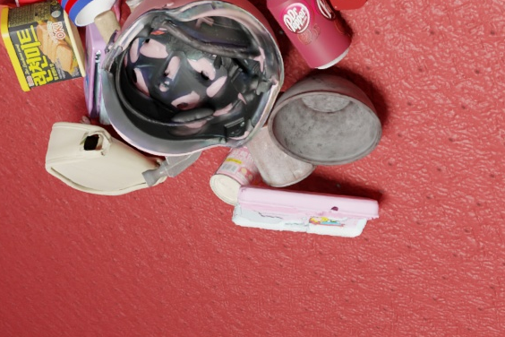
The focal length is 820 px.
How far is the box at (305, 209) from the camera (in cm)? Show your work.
Edges: (234, 205), (373, 219)
Actual size ≈ 20.7 cm
Size in pixels = √((373 − 234)² + (219 − 205)²) = 140 px
Depth = focal length × actual size / size in pixels = 820 × 20.7 / 140 = 121.2 cm
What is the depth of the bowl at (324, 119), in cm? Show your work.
Edges: (267, 123), (381, 122)
Actual size ≈ 15.0 cm
Size in pixels = √((381 − 267)² + (123 − 122)²) = 114 px
Depth = focal length × actual size / size in pixels = 820 × 15.0 / 114 = 107.9 cm
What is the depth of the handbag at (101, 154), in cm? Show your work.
Edges: (47, 145), (149, 186)
Actual size ≈ 18.8 cm
Size in pixels = √((149 − 47)² + (186 − 145)²) = 110 px
Depth = focal length × actual size / size in pixels = 820 × 18.8 / 110 = 140.1 cm
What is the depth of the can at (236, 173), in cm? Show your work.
Edges: (250, 153), (219, 198)
Actual size ≈ 8.6 cm
Size in pixels = √((250 − 219)² + (198 − 153)²) = 55 px
Depth = focal length × actual size / size in pixels = 820 × 8.6 / 55 = 128.2 cm
